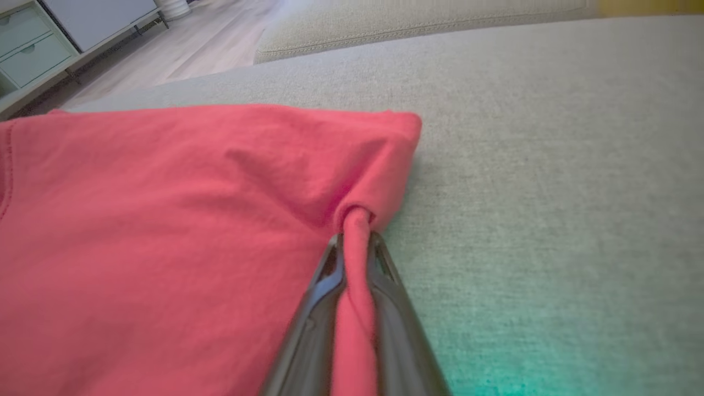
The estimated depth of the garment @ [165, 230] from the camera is 9.6 centimeters.
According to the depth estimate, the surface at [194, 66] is 148.5 centimeters from the camera.
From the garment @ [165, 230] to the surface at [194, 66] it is 182.8 centimeters.
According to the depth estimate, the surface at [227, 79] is 25.5 centimeters from the camera.
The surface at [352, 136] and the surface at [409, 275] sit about 5.8 centimeters from each other.
